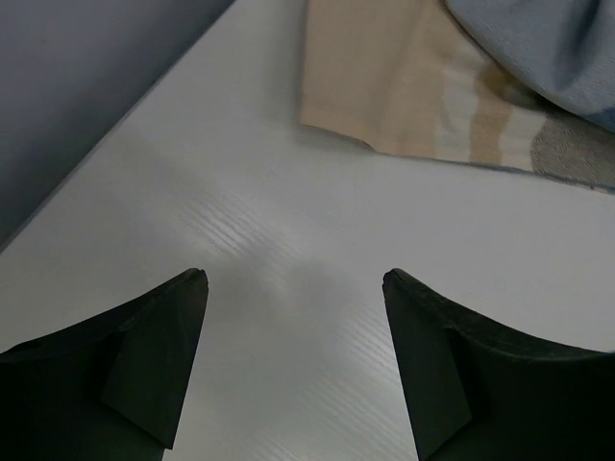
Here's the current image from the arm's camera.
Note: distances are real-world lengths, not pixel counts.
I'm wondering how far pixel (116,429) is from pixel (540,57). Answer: The distance is about 11.6 in.
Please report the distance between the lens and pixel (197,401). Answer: About 9.2 in from the camera.
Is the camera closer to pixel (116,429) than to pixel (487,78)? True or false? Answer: true
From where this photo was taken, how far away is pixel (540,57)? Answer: Its depth is about 9.5 in.
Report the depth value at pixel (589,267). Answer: Somewhere near 11.3 in.
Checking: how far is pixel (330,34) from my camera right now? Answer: The camera is 9.3 in from pixel (330,34).
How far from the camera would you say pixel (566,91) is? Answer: The depth is 9.5 in.
